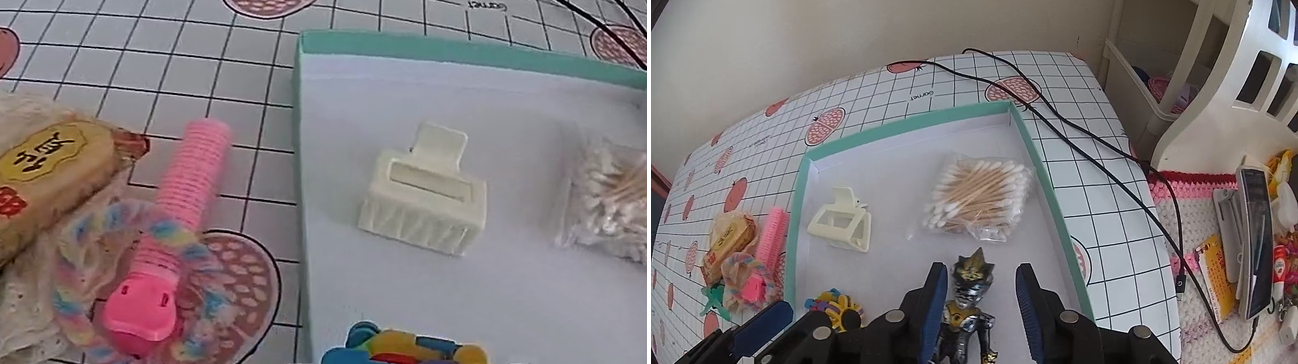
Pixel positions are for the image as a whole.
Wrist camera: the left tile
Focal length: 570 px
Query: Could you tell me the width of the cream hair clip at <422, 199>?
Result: Close to 5.0 cm.
